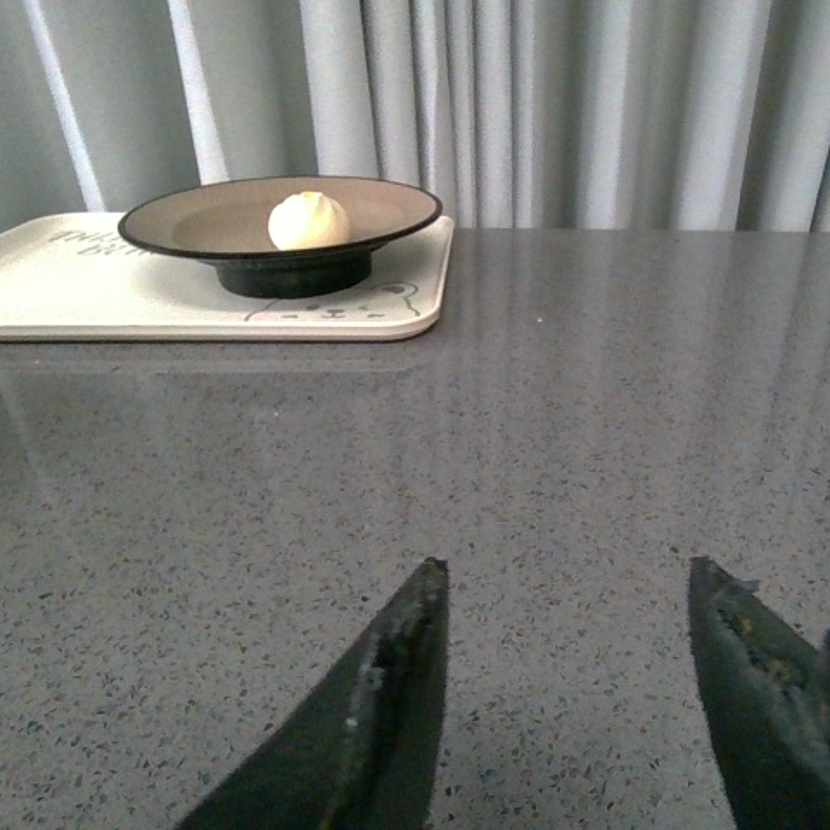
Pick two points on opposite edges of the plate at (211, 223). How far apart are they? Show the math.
Actual size ≈ 17.9 cm
Edges: (123, 237), (398, 237)
Size in the image = 398 - 123 = 275 px
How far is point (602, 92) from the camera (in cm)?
61.1
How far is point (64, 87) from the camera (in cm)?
60.3
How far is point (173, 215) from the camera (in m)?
0.512
